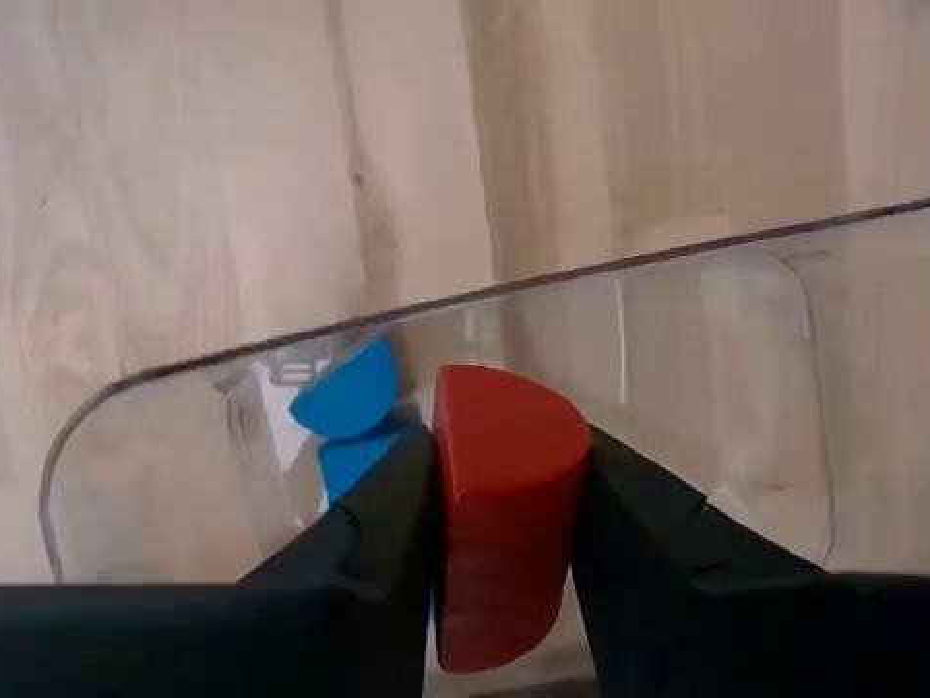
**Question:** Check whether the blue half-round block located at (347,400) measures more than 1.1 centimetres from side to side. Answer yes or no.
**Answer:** yes

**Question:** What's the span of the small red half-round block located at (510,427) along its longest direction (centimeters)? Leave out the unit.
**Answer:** 4.4

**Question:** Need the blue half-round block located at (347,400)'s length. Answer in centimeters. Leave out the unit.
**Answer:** 3.5

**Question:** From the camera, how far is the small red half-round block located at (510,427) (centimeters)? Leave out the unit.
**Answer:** 9.0

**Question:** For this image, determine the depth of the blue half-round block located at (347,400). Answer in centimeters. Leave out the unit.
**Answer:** 20.5

